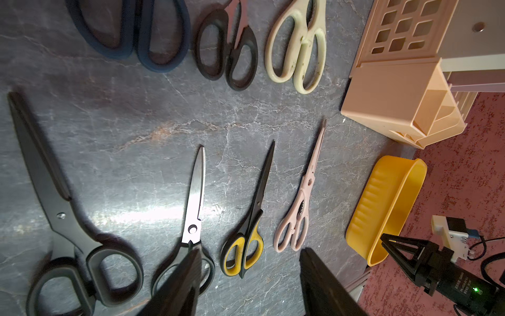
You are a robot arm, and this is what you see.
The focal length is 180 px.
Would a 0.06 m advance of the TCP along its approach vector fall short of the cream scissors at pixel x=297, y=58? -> Yes.
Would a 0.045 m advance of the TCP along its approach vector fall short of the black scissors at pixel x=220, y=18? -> Yes.
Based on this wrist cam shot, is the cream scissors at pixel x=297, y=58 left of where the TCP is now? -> No.
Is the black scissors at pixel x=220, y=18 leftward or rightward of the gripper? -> Left.
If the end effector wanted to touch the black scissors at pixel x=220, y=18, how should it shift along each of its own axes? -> Left 0.024 m / up 0.117 m / forward 0.112 m.
